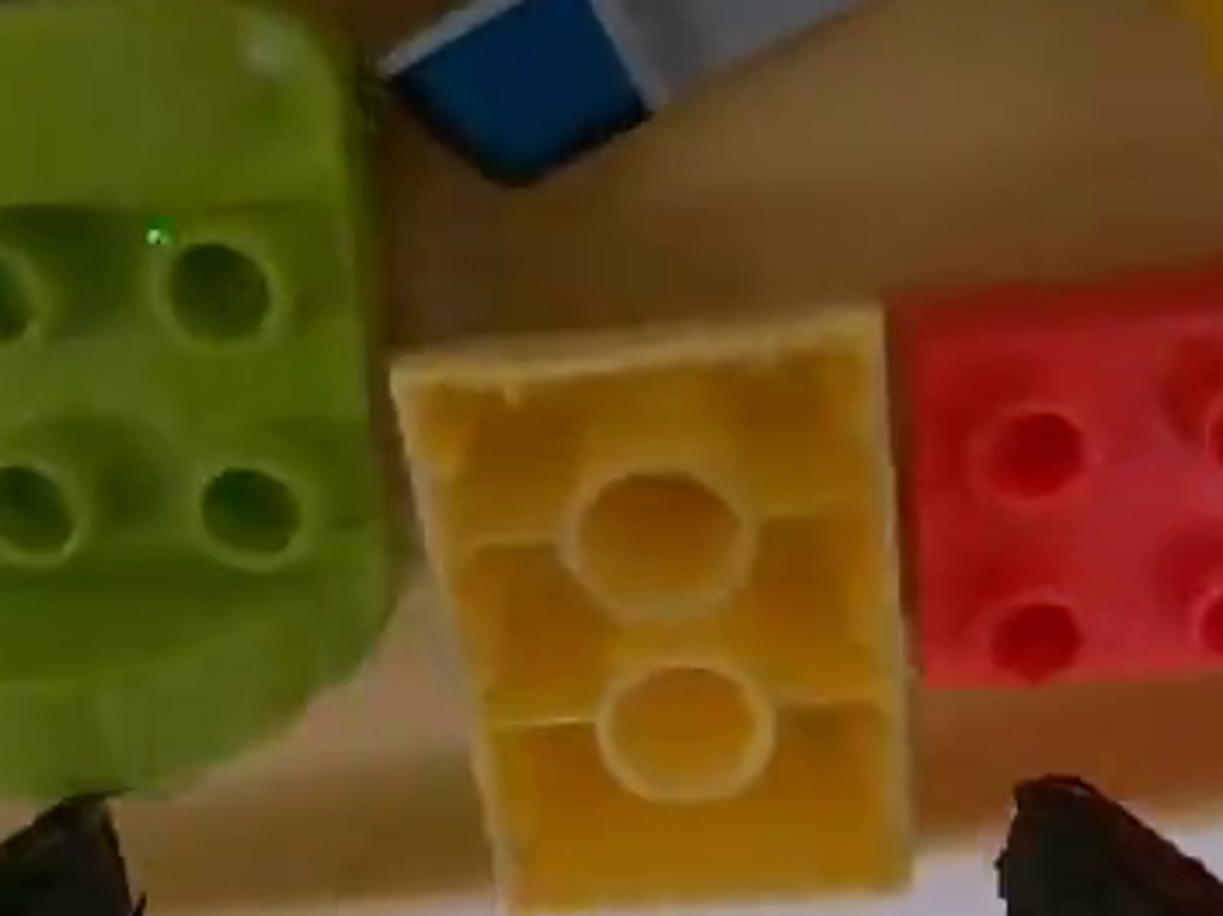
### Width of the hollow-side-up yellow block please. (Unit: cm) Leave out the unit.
3.1

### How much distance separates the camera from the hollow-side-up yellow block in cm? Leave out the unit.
9.8

